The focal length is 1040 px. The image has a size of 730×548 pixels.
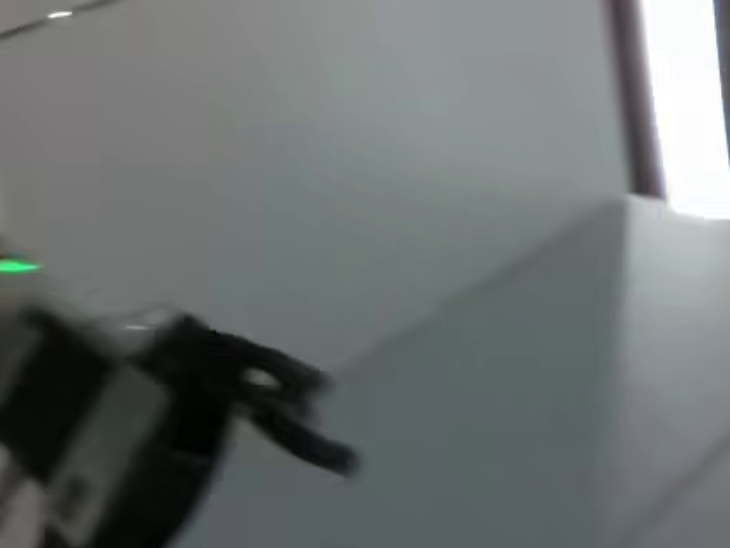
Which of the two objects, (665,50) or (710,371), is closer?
(710,371)

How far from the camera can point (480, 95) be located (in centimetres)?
101.7

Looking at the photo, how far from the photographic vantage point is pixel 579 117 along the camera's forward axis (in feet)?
3.605

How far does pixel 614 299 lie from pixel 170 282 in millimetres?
416

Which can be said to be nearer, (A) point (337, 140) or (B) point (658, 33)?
(A) point (337, 140)

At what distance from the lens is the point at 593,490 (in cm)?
76.4

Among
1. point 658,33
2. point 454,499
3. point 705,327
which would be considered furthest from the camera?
point 658,33

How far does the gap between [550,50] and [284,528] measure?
1.787 ft

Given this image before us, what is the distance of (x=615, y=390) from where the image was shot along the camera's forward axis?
0.862m

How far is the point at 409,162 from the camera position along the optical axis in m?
0.988

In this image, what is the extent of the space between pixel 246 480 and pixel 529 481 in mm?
253

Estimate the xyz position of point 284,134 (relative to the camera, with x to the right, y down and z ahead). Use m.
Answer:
(-0.070, -0.121, 0.907)

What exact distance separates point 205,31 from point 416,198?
10.48 inches

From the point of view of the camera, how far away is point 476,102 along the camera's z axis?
1.016 meters

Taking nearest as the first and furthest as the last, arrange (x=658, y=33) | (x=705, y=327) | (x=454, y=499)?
(x=454, y=499), (x=705, y=327), (x=658, y=33)

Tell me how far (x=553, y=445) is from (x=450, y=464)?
0.085 metres

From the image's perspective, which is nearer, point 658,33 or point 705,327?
point 705,327

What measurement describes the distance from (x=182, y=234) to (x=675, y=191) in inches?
25.62

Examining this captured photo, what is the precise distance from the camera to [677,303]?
95.6 centimetres

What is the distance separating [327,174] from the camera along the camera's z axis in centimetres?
94.0

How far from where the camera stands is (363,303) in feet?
3.278

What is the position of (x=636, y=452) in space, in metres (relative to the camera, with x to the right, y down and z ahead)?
(0.207, 0.136, 0.787)

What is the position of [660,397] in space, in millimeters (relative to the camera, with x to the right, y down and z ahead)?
(241, 101, 838)
